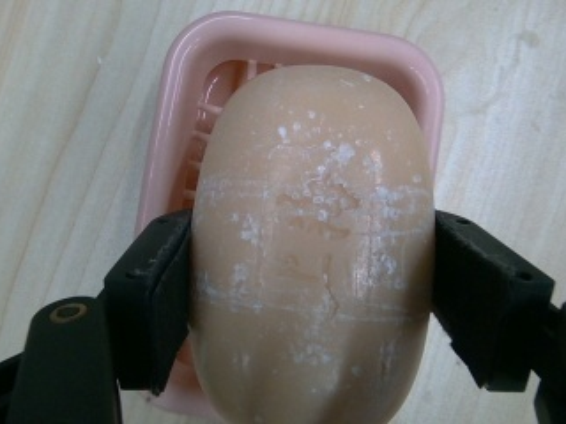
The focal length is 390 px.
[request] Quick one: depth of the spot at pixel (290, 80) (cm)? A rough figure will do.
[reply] 8
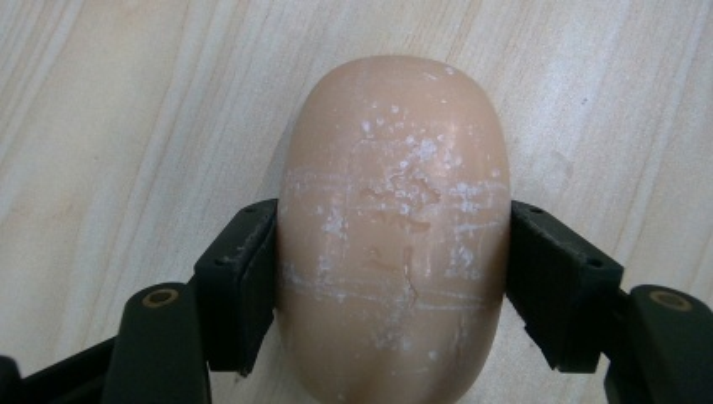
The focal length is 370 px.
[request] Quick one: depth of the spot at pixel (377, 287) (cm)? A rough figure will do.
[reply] 7
